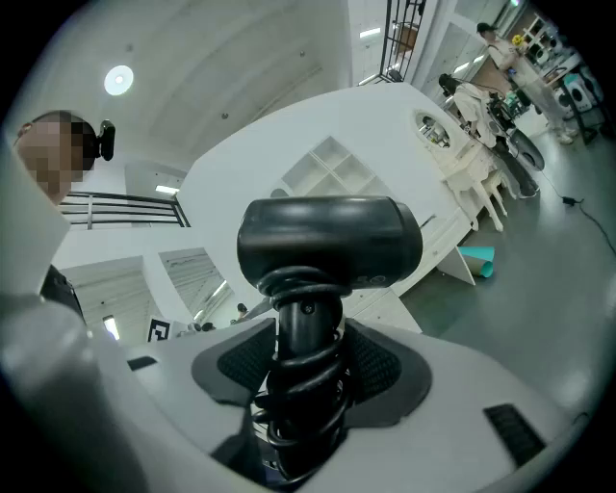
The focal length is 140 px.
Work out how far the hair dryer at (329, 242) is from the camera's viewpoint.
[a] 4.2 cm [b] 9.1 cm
[b]
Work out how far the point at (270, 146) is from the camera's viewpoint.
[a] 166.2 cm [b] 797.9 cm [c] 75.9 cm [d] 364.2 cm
[a]
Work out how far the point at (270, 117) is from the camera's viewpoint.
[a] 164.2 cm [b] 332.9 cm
[a]
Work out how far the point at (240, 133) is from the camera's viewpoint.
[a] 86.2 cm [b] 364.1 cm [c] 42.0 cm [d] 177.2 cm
[d]
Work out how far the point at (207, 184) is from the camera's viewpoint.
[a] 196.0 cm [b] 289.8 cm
[a]
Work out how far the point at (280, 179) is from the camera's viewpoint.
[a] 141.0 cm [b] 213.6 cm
[a]
